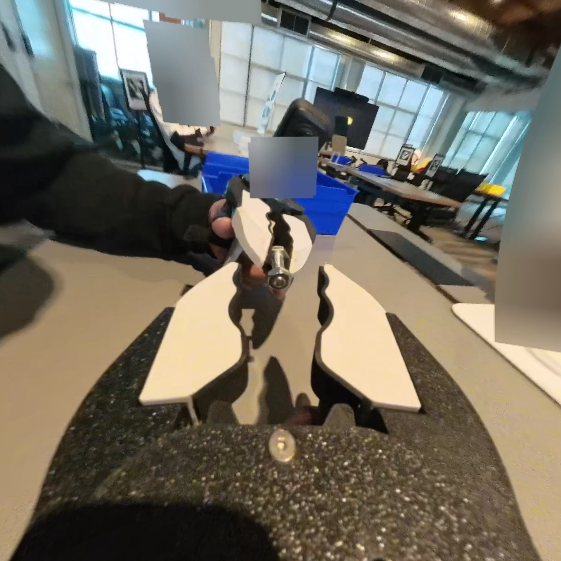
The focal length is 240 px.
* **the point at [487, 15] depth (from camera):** 3.80 m.
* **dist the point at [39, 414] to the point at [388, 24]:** 6.36 m.
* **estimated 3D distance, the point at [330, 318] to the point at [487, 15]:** 6.57 m.
